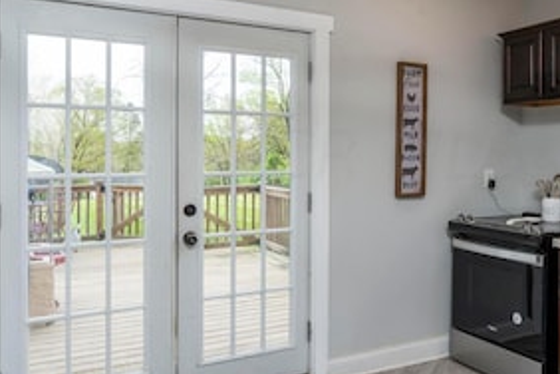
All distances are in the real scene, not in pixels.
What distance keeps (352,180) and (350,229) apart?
0.30 meters

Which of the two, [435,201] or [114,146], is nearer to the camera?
[114,146]

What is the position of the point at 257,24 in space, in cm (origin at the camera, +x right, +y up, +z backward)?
(-11, 91, -334)

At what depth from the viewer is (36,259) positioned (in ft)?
10.1

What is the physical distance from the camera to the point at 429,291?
3864mm

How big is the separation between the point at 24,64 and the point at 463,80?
2.59m

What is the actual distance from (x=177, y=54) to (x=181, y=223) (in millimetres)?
884

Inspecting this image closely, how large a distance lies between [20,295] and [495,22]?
3.30 metres

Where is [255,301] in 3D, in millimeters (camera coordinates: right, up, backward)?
(-111, -636, -3464)

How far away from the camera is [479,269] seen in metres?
3.59

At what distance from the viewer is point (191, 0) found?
3183 millimetres

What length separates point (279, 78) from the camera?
343cm

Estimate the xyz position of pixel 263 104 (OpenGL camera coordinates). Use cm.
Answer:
(-7, 47, -341)

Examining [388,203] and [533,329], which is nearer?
[533,329]

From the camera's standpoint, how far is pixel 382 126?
3659 mm

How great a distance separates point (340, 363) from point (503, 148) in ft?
6.11

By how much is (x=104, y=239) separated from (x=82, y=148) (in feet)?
1.51

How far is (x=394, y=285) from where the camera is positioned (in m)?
3.77

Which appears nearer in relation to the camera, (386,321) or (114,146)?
(114,146)

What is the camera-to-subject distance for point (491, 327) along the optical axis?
11.4 feet

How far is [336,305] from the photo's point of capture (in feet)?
11.9
